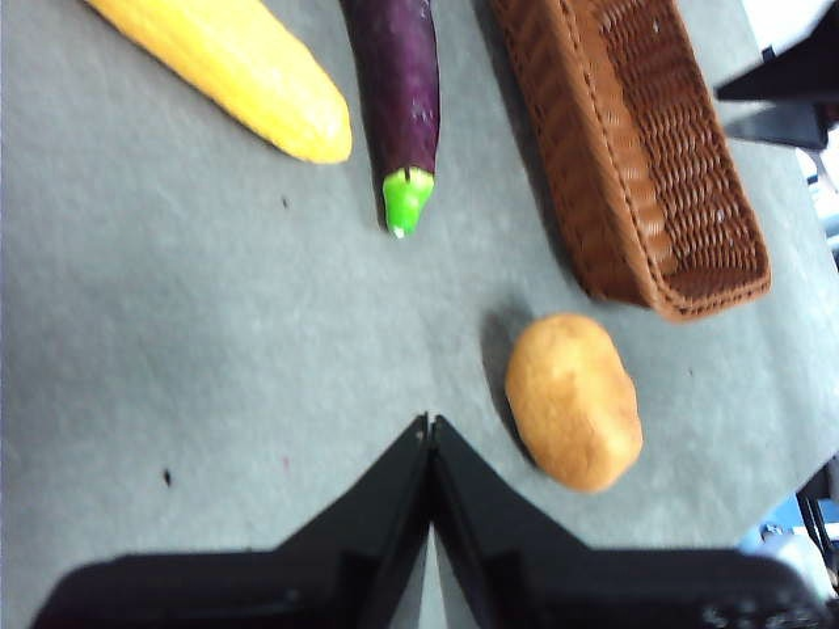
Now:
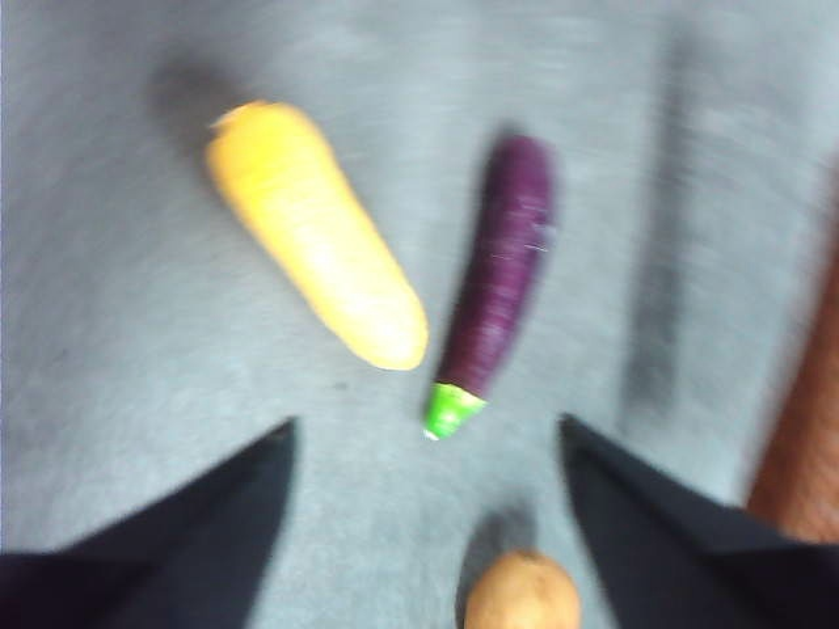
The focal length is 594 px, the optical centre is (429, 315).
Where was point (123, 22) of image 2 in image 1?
out of view
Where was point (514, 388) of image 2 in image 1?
[456, 189]
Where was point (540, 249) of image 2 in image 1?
[424, 24]
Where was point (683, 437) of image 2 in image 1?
hidden
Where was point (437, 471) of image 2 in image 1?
[419, 278]
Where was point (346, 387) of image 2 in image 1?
[289, 203]
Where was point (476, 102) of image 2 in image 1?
out of view
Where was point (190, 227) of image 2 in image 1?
[40, 45]
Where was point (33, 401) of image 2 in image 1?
out of view
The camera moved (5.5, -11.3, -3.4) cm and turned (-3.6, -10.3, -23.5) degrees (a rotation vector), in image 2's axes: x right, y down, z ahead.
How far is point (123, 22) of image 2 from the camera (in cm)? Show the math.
Match in image 1: out of view, so can't triangulate
Estimated depth ≈ 24.3 cm
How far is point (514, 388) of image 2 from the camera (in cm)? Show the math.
Match in image 1: (456, 189)
Lens distortion: small
Corrected for the turn = (456, 189) rotated by (3.6, 10.3, 23.5) degrees = (622, 190)
Parallax in y = 190 - 388 = -198 px
Pixels from centre = 190 - 315 = -125 px
Depth = (focal length · move down - pixels from centre · move ahead) / parallax = (594 · (-11.3) - (-125) · (-3.4)) / (-198) = (-6712.2 - 425) / (-198) = -7137.2 / (-198) = 36.0 cm
